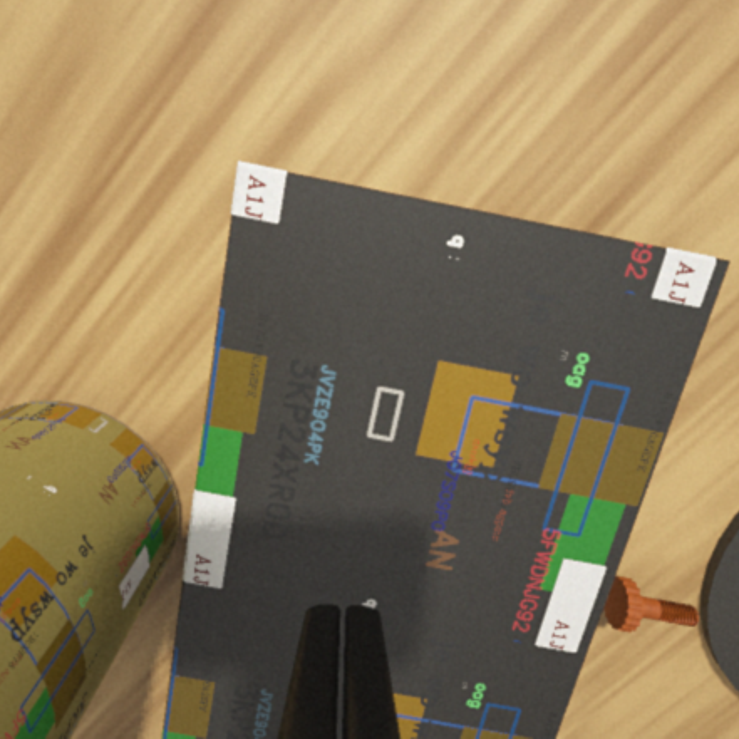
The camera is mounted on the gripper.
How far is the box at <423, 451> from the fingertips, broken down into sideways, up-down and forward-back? Right by 1.9 cm, up by 2.0 cm and forward by 3.2 cm.
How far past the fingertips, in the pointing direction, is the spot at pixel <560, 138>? 5.4 cm.
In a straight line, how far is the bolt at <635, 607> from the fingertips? 9.2 cm.
